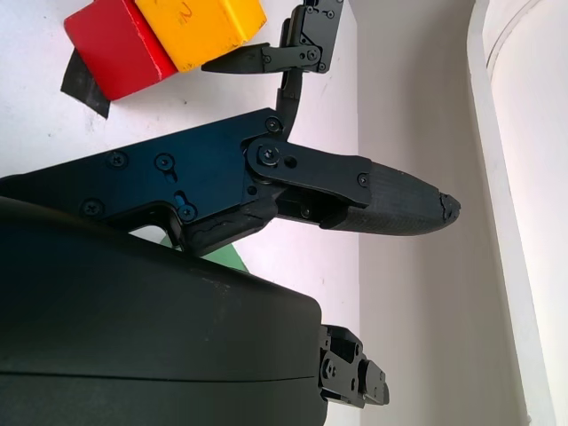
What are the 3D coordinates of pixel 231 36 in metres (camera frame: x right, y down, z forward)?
(-0.031, -0.092, 0.180)

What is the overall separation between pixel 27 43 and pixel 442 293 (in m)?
0.75

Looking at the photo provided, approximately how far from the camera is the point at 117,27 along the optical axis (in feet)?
0.60

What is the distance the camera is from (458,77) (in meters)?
0.95

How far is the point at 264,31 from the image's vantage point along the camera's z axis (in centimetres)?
43.6

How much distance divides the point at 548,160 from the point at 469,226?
26.9 centimetres

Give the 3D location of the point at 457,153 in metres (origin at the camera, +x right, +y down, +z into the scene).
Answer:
(0.409, -0.150, 0.855)

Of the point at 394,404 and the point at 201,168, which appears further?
the point at 394,404

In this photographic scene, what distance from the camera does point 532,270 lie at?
72.3 cm

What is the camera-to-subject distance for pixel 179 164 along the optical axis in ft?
0.26

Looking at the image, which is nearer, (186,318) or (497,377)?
(186,318)

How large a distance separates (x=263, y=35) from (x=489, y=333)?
25.84 inches

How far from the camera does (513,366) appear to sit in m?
0.55

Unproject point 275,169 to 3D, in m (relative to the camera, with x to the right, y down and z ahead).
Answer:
(-0.004, -0.011, 0.086)

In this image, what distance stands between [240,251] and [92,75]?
0.18m

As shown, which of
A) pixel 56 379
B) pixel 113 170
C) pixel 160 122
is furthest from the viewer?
pixel 160 122

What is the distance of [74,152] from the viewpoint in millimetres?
190

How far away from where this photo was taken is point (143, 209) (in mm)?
76

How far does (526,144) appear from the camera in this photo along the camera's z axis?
0.85 meters

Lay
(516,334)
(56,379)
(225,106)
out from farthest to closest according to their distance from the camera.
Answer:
1. (516,334)
2. (225,106)
3. (56,379)

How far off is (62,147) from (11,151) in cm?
2.5

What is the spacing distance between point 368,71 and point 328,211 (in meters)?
1.03

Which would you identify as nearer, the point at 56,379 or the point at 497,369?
the point at 56,379
